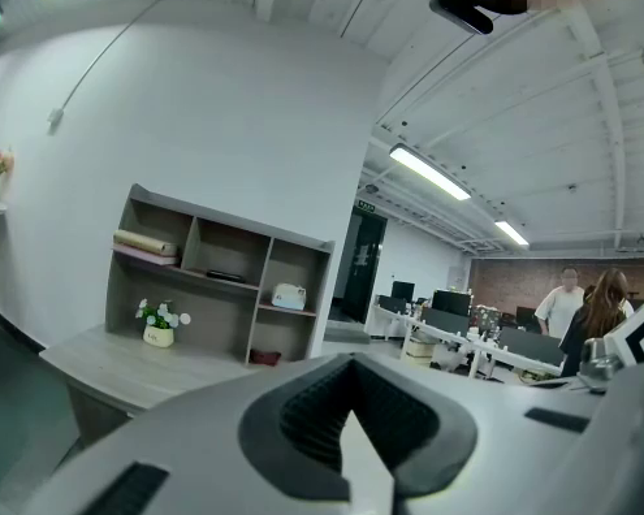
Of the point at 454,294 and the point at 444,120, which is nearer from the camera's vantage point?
the point at 444,120

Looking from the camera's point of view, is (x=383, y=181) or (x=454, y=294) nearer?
(x=454, y=294)

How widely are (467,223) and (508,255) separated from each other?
5.406 feet

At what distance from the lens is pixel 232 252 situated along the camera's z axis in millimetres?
792

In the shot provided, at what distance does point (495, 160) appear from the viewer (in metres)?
1.56

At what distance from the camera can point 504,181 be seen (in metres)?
1.77

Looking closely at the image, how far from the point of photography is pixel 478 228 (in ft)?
10.50

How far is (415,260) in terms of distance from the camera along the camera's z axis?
12.638ft

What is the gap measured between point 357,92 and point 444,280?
14.429 feet

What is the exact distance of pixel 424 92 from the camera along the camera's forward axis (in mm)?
1216

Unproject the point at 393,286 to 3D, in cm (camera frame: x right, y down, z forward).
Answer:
(127.8, 53.0, 331.6)

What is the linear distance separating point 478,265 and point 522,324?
1.96 metres

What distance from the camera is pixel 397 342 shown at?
143.59 inches

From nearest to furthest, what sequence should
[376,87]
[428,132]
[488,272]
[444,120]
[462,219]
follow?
[376,87] < [444,120] < [428,132] < [462,219] < [488,272]

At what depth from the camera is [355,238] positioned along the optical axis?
170.50 inches

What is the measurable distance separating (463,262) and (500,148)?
143.72 inches

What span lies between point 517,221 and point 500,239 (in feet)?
2.59

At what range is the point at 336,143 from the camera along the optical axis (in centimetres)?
92.8

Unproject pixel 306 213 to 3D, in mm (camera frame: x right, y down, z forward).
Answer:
(-73, -200, 887)

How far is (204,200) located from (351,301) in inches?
141.16

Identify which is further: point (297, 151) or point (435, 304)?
point (435, 304)

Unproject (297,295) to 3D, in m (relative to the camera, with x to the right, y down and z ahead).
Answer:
(-0.102, 0.156, 0.790)

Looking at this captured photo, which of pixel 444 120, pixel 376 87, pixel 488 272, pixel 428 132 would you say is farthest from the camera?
pixel 488 272
